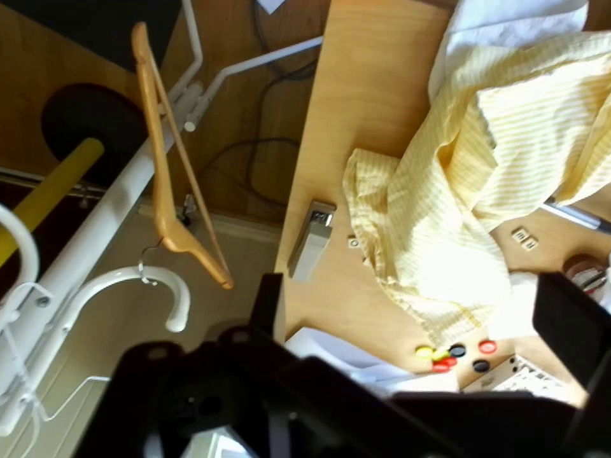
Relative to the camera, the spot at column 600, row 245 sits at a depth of 26 in.
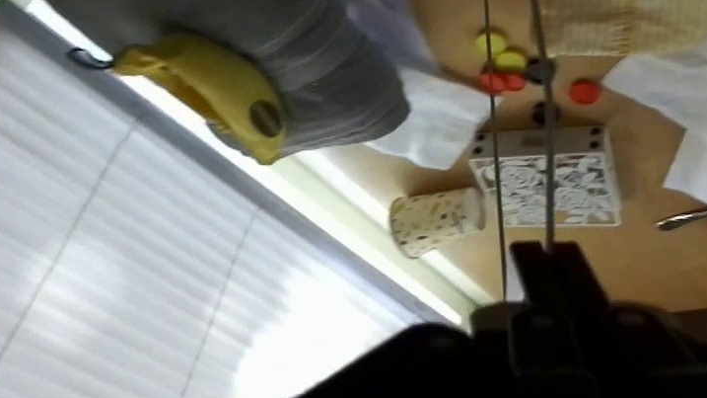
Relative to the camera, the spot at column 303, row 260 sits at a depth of 39 in.
